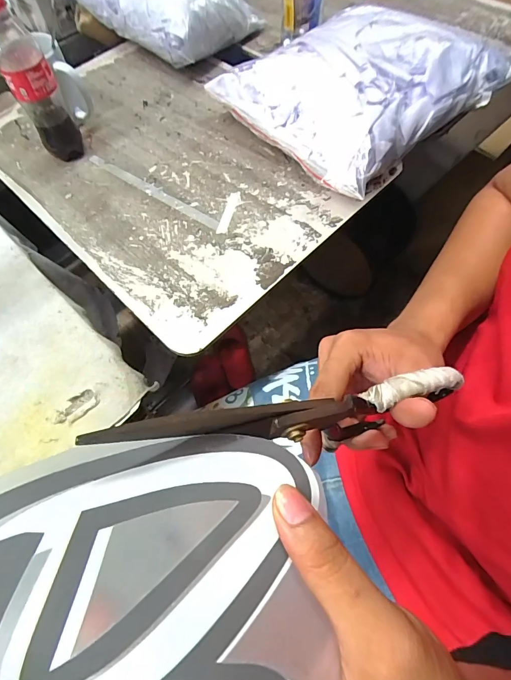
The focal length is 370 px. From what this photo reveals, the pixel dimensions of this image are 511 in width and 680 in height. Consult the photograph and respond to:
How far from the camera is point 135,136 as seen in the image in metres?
0.541

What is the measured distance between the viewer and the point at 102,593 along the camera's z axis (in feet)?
0.390

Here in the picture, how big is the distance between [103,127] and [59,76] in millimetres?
83

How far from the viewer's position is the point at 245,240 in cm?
45.4

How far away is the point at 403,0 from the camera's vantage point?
0.700 m

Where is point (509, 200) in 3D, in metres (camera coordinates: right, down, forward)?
(0.240, -0.134, 0.359)

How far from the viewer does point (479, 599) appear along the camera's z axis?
35.0 cm

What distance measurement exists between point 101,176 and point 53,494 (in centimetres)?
49.5

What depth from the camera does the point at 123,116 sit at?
561 millimetres

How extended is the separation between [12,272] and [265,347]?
2.847 ft

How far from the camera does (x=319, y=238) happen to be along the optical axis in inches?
17.84

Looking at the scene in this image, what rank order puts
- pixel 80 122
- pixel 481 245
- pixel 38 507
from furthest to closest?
pixel 80 122, pixel 481 245, pixel 38 507

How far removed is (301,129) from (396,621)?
49.6cm

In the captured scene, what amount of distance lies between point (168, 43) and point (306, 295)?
87.2cm

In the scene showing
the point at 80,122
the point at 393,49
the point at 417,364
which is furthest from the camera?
the point at 80,122

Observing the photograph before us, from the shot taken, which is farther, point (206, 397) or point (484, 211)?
point (206, 397)

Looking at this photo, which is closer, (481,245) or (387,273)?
(481,245)

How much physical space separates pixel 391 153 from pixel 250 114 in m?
0.192

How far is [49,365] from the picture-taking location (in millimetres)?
388

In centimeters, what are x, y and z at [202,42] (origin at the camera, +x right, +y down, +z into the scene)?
(-8.6, -48.1, 58.0)

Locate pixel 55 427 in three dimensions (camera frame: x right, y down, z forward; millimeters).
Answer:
(-196, 85, 359)

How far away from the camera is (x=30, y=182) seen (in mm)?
504

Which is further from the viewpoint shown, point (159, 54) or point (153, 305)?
point (159, 54)
